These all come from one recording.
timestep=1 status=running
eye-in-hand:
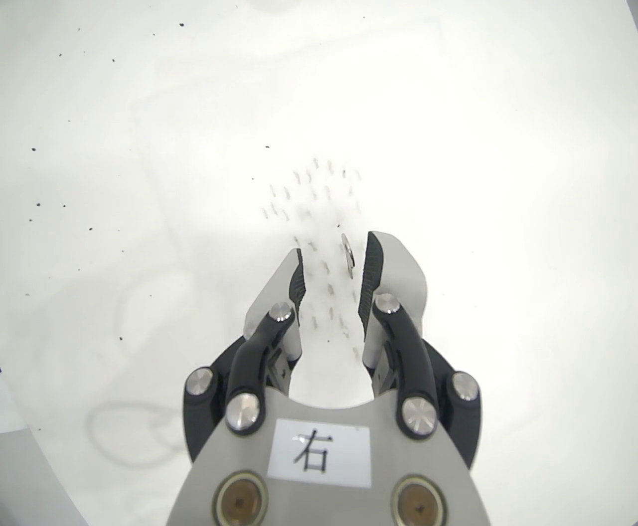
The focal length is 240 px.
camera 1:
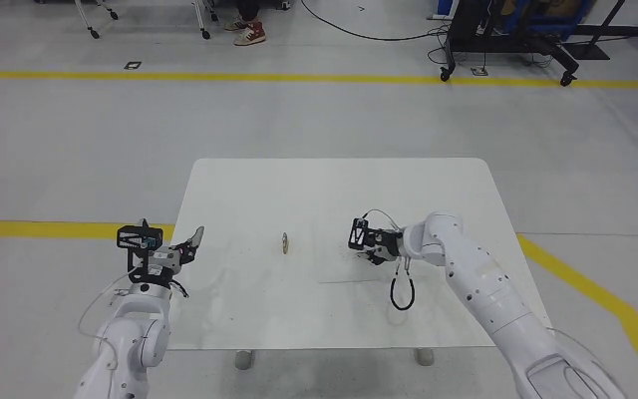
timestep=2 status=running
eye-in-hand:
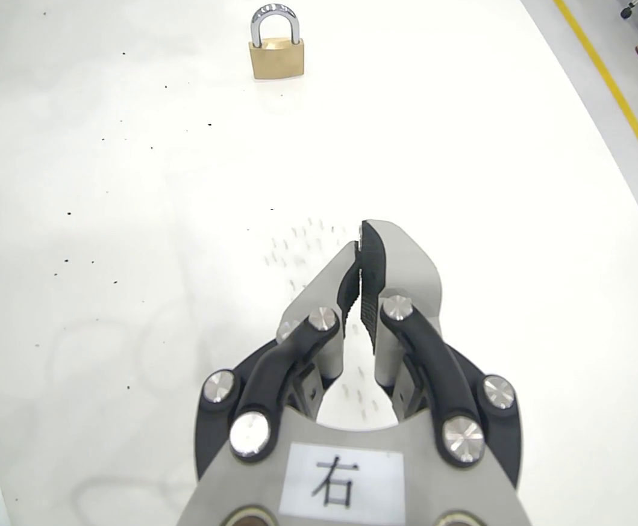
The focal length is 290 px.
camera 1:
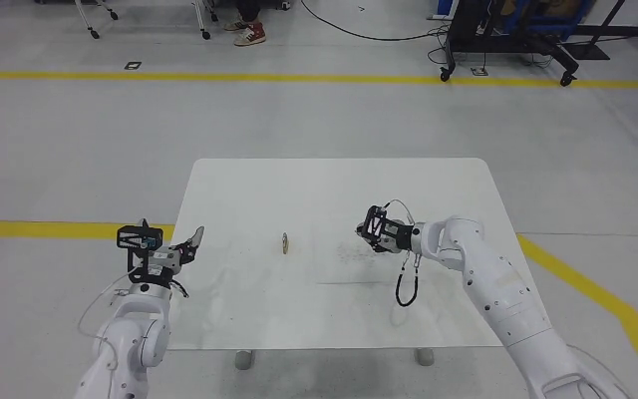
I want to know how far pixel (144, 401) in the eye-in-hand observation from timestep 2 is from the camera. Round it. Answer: 0.20 m
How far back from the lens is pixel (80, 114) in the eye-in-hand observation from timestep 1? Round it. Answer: 0.13 m
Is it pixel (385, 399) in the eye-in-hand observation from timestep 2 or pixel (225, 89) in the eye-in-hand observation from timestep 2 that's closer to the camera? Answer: pixel (385, 399) in the eye-in-hand observation from timestep 2
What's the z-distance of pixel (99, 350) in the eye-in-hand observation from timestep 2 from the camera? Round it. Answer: 0.20 m
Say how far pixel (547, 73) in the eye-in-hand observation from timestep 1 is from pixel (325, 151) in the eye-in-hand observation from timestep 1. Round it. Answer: 0.17 m
